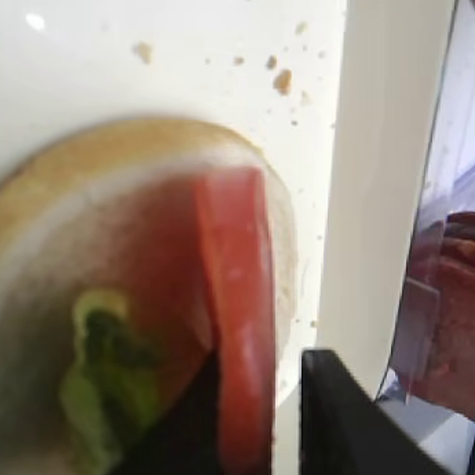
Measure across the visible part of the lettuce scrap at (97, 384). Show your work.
Physical span ≈ 1.6 cm
Edge pixels: (60, 388), (157, 380)
Apparent span = sqrt((157 - 60)^2 + (388 - 380)^2) = 97 px
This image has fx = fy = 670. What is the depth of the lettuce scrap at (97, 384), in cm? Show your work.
Depth = focal length * physical span / apparent span = 670 * 1.6 / 97 = 11.1 cm
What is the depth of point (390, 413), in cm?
39.1
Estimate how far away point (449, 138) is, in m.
0.181
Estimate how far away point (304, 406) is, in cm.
10.7
